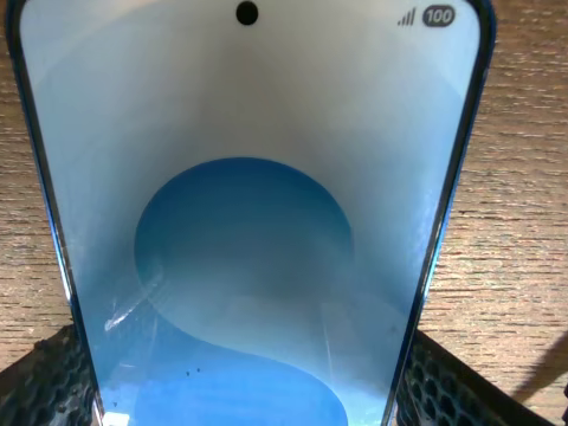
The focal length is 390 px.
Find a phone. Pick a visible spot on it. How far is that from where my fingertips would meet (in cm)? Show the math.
Where the fingertips would meet: at (249, 349), depth ≈ 9.5 cm
Phone: at (250, 124), depth ≈ 6.0 cm
Ahead = object depth − fingertip depth = 6.0 − 9.5 = -3.5 cm
Right of the fingertips ≈ 0.1 cm
Down from the fingertips ≈ -4.8 cm
Distance = √(ahead² + right² + down²) = √((-3.5)² + 0.1² + (-4.8)²) = 5.9 cm
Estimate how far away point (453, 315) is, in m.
0.093
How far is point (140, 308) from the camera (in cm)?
7.5
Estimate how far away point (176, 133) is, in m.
0.061
